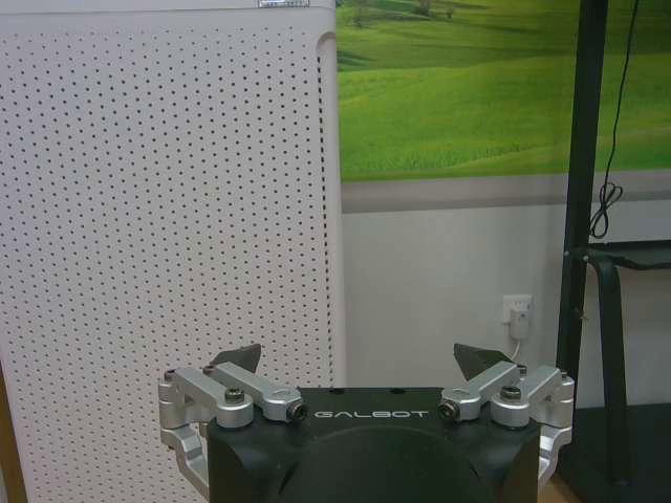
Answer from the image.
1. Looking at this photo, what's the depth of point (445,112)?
110cm.
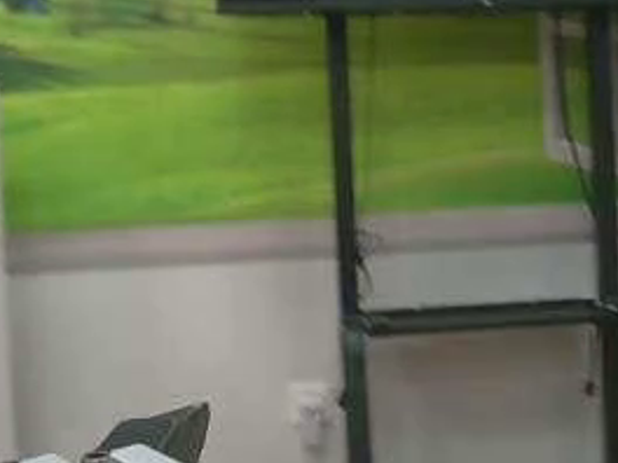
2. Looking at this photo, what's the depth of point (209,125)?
189cm.
